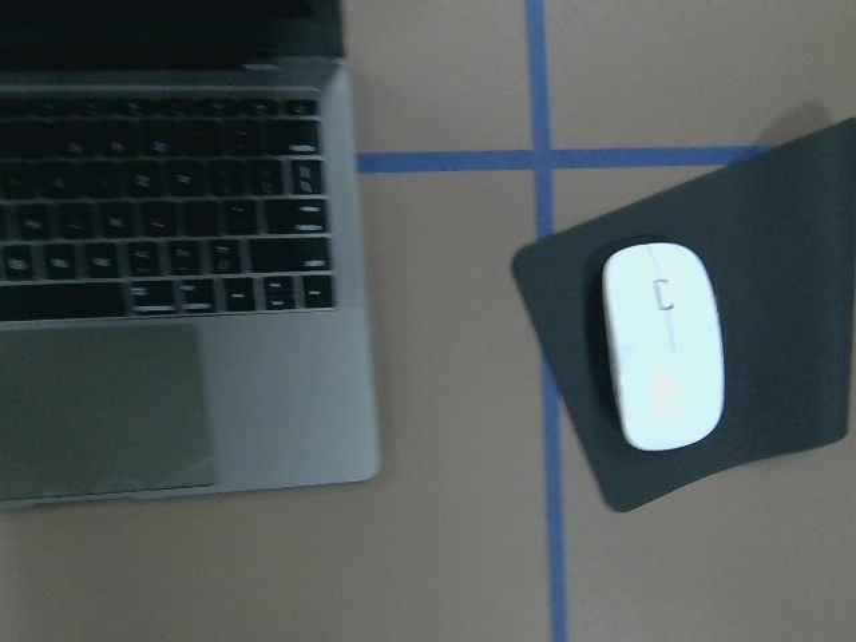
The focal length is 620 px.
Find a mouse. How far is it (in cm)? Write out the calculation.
Pixel: (661, 314)
Edge pixels: (652, 244), (677, 447)
Apparent size = √((677 - 652)² + (447 - 244)²) = 205 px
Physical size ≈ 11.2 cm
Distance = focal length · physical size / apparent size = 620 · 11.2 / 205 = 33.9 cm
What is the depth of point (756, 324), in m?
0.37
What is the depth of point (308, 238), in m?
0.32
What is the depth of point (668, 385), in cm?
33.6
